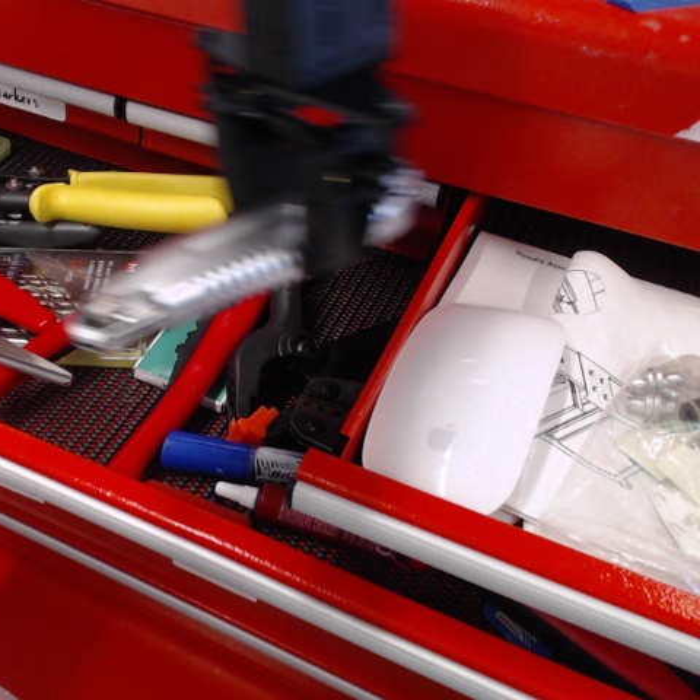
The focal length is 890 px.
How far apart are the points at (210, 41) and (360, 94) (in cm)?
6.8
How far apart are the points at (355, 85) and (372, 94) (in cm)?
0.8
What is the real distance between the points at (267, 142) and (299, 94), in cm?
3.6
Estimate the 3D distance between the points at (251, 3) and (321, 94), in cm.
3.4
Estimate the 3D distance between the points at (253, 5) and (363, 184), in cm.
6.2
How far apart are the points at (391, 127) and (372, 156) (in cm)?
2.1
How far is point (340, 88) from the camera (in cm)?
26.2
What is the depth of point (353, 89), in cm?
26.1
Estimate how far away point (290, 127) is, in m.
0.285
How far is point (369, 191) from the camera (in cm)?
26.5
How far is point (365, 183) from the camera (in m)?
0.265
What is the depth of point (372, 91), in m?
0.259
